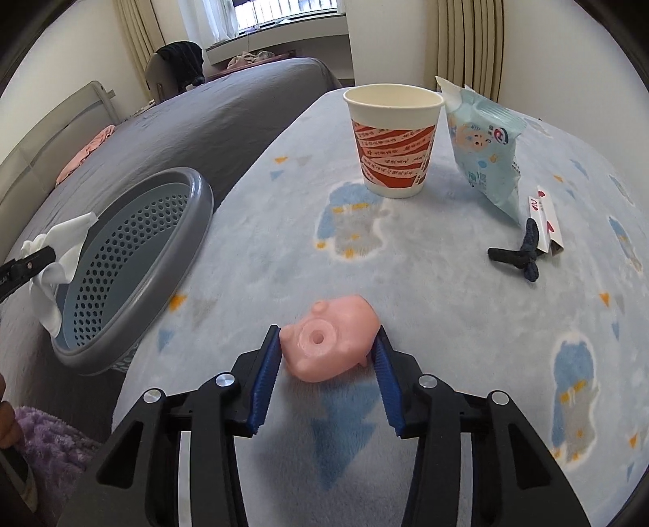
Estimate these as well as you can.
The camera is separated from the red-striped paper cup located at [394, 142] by fourteen centimetres.
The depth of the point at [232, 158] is fifty centimetres.
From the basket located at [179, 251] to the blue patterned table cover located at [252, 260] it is six centimetres.
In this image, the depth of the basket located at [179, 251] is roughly sixteen centimetres.
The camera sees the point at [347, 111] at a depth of thirty-one centimetres.
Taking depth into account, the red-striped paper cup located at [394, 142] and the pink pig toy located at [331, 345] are thirteen centimetres apart.
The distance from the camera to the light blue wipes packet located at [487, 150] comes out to twelve centimetres.
